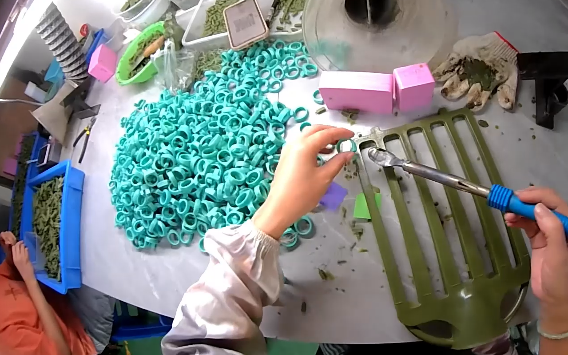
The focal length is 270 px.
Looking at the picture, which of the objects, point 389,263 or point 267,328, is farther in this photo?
point 267,328

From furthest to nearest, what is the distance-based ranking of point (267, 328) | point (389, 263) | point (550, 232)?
point (267, 328) > point (389, 263) > point (550, 232)

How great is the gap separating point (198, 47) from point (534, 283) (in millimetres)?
755

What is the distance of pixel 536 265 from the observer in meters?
0.185

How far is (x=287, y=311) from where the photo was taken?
1.271ft

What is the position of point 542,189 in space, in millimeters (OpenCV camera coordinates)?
(253, 13, 180)

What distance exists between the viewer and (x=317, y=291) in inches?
14.90

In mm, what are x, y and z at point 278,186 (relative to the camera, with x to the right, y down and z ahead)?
(-7, 10, 317)

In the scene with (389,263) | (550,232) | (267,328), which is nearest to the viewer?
(550,232)

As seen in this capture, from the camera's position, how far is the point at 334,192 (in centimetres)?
40.6

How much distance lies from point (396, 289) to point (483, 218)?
6.00 inches

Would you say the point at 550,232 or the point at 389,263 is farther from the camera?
the point at 389,263

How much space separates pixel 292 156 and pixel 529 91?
1.441 ft

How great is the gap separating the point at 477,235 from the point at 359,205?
0.179 metres

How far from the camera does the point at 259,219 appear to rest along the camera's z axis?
1.012 ft

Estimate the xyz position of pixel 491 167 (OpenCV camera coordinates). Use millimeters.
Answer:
(295, -14, 310)

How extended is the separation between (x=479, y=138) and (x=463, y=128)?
33 mm

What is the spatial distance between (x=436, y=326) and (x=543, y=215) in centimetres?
20.0

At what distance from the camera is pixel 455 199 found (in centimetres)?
31.9

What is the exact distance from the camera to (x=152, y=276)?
50.3 cm

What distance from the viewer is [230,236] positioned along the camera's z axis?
30.2 centimetres

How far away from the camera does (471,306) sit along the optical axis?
25.3cm
